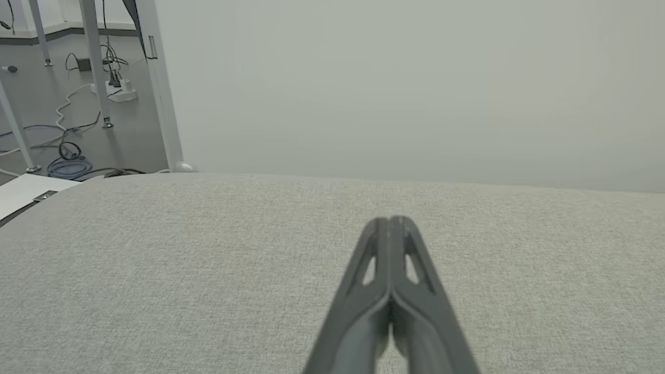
[request] What distance separates point (209, 223) from the camera? In cm, please. Answer in a sentence.
[reply] Point (209, 223) lies at roughly 38.8 cm from the camera.
[request] Looking at this photo, is point (67, 65) farther from the camera than point (160, 229)?
[reply] Yes.
[request] Depth-wise, point (132, 200) or point (518, 259): which comes first? Answer in a sentence.
[reply] Depth-wise, of point (132, 200) and point (518, 259), the nearer is point (518, 259).
